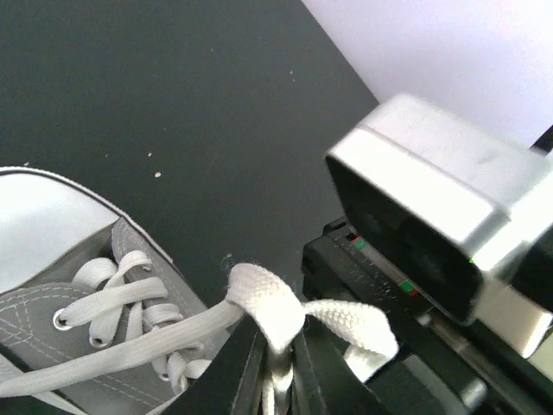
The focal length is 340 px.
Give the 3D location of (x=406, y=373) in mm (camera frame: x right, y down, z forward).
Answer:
(36, 45, 93)

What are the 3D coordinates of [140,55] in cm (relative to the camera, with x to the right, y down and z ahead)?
(-12.1, -13.5, 29.5)

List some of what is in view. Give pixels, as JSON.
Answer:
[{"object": "flat white lace", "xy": [263, 303]}]

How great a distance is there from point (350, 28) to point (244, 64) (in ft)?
1.045

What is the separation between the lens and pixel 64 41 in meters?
0.252

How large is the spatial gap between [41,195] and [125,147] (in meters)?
0.095

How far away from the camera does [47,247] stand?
147 millimetres

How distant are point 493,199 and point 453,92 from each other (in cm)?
63.7

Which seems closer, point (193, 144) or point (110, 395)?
point (110, 395)

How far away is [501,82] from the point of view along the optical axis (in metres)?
0.557

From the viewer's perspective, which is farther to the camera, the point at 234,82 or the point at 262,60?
the point at 262,60

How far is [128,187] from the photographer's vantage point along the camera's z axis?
232 mm

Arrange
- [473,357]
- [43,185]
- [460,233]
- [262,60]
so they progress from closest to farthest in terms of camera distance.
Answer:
[460,233] < [473,357] < [43,185] < [262,60]

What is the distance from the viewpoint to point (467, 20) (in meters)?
0.536

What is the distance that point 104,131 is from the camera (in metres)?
0.239

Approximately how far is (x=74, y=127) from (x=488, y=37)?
60.7cm

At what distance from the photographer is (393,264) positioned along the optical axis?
0.293ft

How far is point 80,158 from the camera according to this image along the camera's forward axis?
0.220 meters
